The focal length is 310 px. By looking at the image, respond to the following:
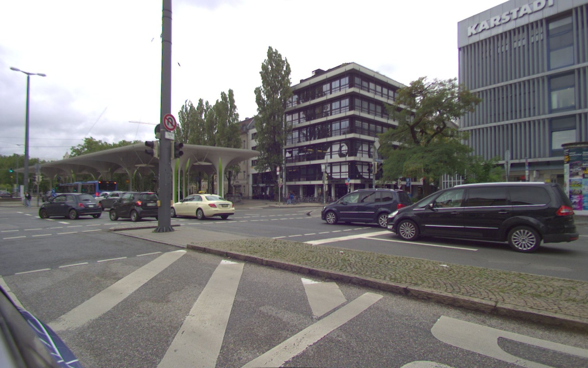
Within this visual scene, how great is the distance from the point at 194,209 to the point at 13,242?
8.56m

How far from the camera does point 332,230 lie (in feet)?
40.2

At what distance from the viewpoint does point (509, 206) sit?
7.71 metres

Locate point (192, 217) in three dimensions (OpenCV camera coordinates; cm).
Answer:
(-558, 196, 1764)

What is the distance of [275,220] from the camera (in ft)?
57.6

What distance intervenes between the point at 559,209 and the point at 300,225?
9.35 m

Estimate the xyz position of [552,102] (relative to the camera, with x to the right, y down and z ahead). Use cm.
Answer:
(2508, -746, 2917)

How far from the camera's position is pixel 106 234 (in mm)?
10696

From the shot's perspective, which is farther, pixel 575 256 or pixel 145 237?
pixel 145 237

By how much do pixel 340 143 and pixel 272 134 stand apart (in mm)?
12633

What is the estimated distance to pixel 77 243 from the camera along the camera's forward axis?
8.74 m

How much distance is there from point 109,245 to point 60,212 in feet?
39.8

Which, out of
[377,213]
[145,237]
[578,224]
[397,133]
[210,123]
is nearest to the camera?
[578,224]

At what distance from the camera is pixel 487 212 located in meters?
7.96

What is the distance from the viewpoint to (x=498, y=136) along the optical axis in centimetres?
3228

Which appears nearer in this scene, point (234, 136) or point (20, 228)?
point (20, 228)

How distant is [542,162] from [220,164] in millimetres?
35488

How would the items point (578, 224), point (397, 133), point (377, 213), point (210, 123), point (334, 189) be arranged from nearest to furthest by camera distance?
1. point (578, 224)
2. point (377, 213)
3. point (397, 133)
4. point (334, 189)
5. point (210, 123)

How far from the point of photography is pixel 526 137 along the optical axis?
3055 cm

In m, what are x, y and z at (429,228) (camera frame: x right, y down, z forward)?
(4.09, 1.29, 8.93)

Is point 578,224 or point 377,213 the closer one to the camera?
point 578,224

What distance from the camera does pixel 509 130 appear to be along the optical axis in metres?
31.2

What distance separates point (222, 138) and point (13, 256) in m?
73.3
